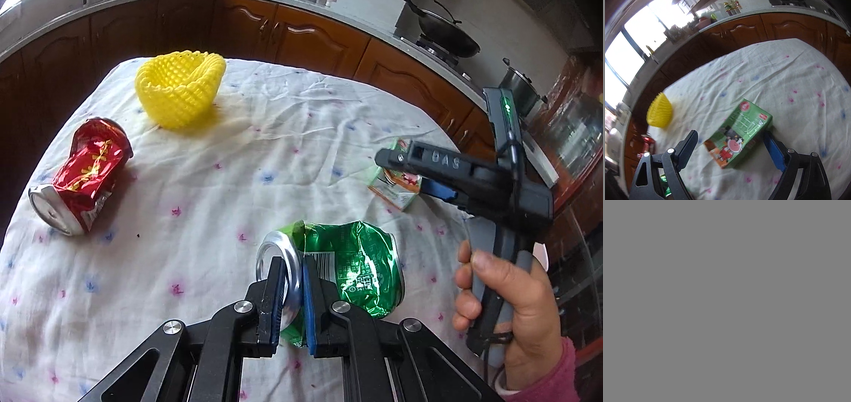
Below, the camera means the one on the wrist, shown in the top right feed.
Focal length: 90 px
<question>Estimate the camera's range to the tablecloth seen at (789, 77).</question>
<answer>14.0 centimeters</answer>
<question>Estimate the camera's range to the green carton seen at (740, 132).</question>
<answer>9.7 centimeters</answer>
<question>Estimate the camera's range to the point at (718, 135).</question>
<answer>10.7 centimeters</answer>
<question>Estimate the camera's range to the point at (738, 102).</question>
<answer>16.2 centimeters</answer>
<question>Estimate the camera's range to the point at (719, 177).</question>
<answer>10.5 centimeters</answer>
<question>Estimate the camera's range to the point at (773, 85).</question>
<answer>14.8 centimeters</answer>
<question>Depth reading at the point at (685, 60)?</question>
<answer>101.0 centimeters</answer>
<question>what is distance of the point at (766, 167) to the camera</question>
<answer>9.1 centimeters</answer>
